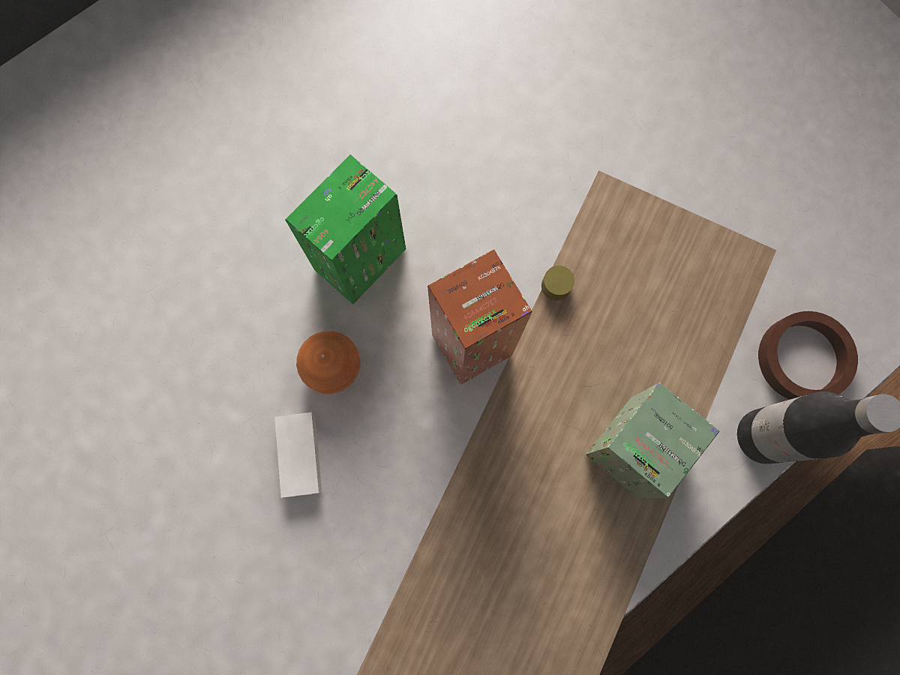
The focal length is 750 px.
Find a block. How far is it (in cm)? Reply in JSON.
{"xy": [298, 454], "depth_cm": 79.0}
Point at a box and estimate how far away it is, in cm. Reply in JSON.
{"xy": [477, 316], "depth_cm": 63.5}
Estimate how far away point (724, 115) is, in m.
0.896
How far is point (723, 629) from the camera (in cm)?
145.3
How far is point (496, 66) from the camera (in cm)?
90.9
